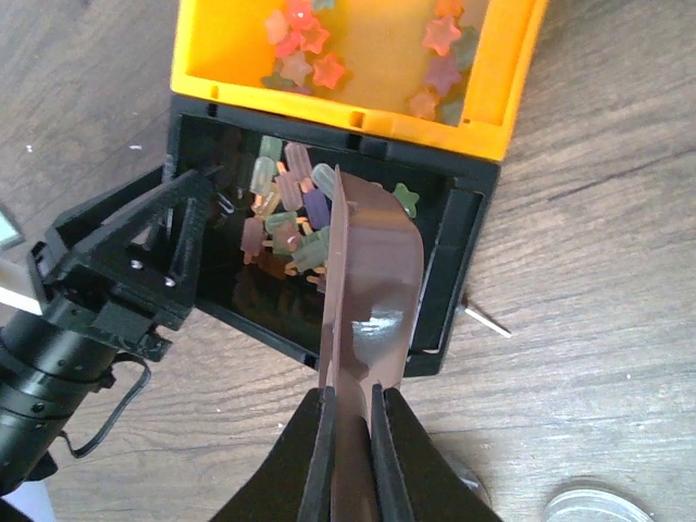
which one closer to camera, the spot at pixel column 579, row 312 or the orange bin located at column 326, row 111? Answer N/A if you can't see it. The orange bin located at column 326, row 111.
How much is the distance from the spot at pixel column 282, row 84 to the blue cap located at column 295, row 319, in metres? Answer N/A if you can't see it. N/A
What is the depth value of the spot at pixel column 200, row 282, in metres? 0.276 m.
Say the depth of the black bin located at column 444, row 261. (in metres)
Answer N/A if you can't see it. 0.219 m.
